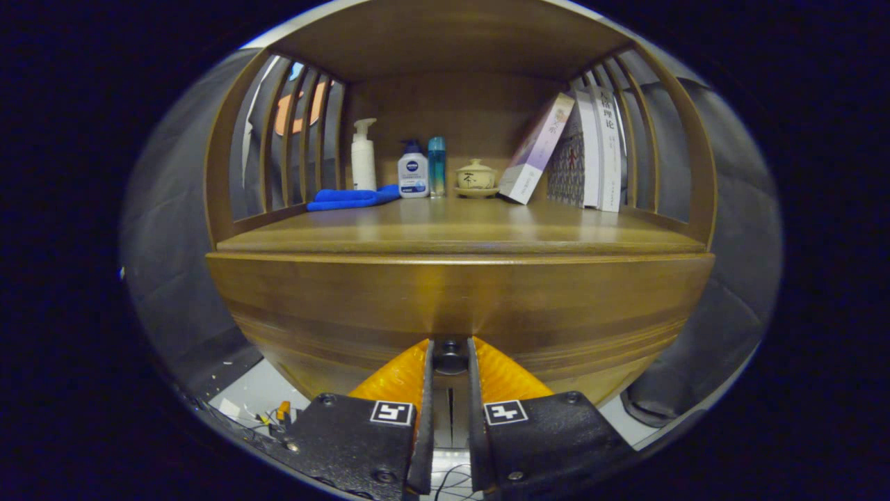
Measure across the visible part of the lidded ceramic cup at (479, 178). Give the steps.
Actual size ≈ 7.2 cm
Edge pixels: (456, 178), (496, 178)
Size in pixels = 496 − 456 = 40 px
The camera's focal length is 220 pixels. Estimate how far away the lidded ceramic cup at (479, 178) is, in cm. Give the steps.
Distance from the camera = focal length × actual size / size in pixels = 220 × 7.2 / 40 = 39.6 cm
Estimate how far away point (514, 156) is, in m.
0.41
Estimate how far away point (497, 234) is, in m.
0.15
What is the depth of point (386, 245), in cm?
13.4
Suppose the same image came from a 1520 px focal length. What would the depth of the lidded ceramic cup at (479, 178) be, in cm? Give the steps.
Distance from the camera = focal length × actual size / size in pixels = 1520 × 7.2 / 40 = 273.6 cm
